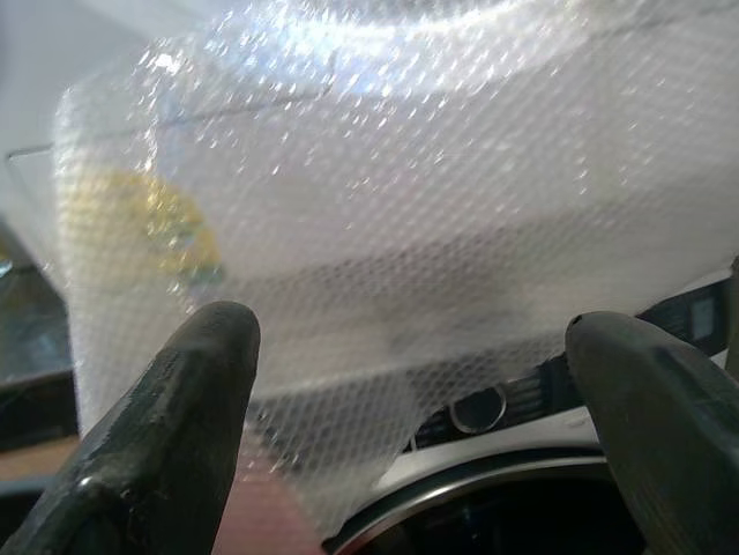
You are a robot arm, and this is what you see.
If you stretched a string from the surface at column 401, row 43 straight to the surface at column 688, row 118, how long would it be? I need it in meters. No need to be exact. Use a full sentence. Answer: A string stretched from the surface at column 401, row 43 to the surface at column 688, row 118 would measure 0.18 m.
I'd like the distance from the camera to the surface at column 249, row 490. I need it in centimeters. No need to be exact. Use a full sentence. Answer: Looking through the camera, the surface at column 249, row 490 is about 28 cm away.
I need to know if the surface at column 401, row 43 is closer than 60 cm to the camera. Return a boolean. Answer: True
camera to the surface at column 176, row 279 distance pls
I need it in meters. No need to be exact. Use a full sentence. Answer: Along the camera's viewing axis, the surface at column 176, row 279 is 0.26 m out.
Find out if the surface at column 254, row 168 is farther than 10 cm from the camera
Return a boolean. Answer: True
